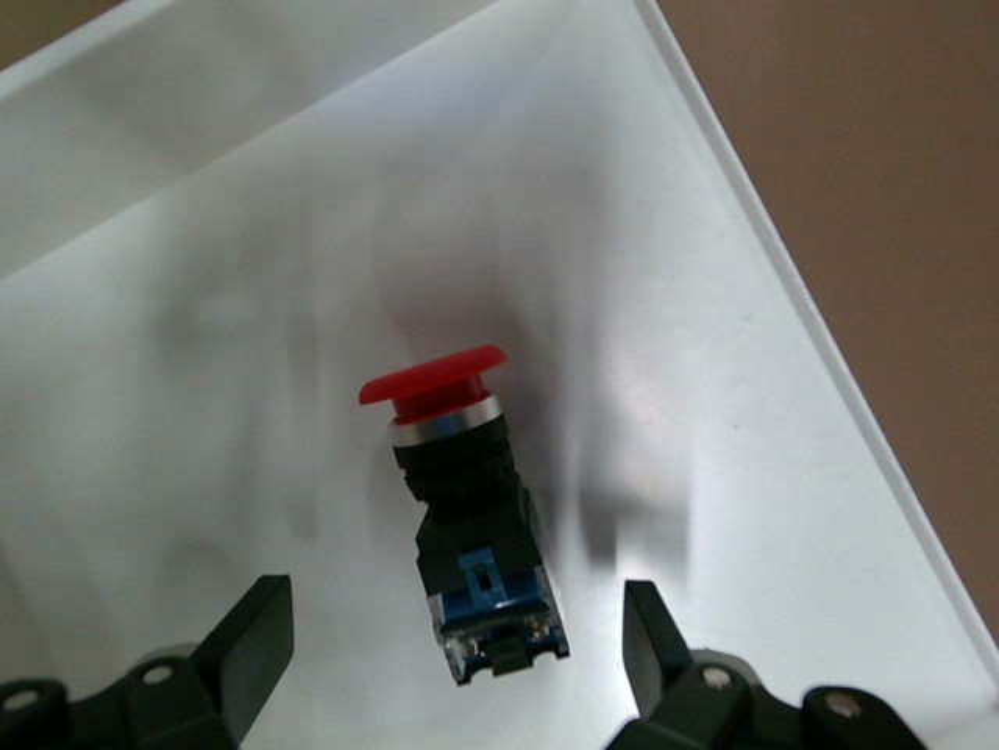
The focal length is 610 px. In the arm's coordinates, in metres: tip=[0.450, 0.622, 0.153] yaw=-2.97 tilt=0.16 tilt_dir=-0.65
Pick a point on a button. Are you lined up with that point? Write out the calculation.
Button: at (462, 508)
Going straight down, the gripper lands at: (463, 597)
Gap right in the picture ≈ 0.003 m
Gap up in the picture ≈ 0.028 m
Picture right, in the arm's axes = (cos(yaw), sin(yaw)) = (cos(-2.97), sin(-2.97)) = (-0.985, -0.171)
Picture up, in the arm's axes = (-sin(yaw), cos(yaw)) = (0.171, -0.985)
Move = gap right · picture right + gap up · picture up = 0.003 · (-0.985, -0.171) + 0.028 · (0.171, -0.985) = (0.002, -0.028) m
New position = tip + move = (0.450, 0.622) + (0.002, -0.028) = (0.452, 0.594) m
Length of the move = √(0.002² + (-0.028)²) = 0.028 m
Lined up (within 0.02 m)? 0.028 ≥ 0.02, so no
